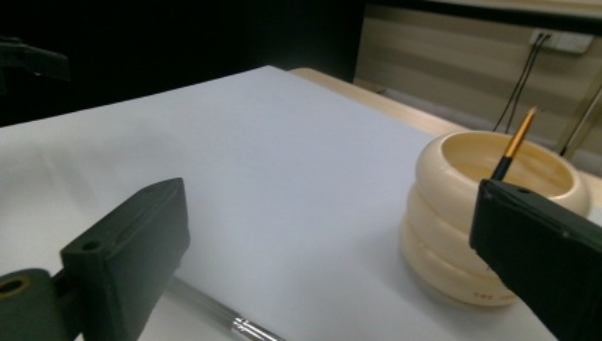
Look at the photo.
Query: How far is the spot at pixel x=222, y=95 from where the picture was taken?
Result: Close to 21.4 inches.
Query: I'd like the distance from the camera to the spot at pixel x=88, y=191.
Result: Depth: 13.0 inches.
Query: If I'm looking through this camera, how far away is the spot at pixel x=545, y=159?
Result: Around 8.4 inches.
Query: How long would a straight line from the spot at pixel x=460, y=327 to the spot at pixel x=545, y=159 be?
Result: It comes to 5.2 inches.
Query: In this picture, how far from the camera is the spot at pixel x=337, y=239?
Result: I'd estimate 10.9 inches.
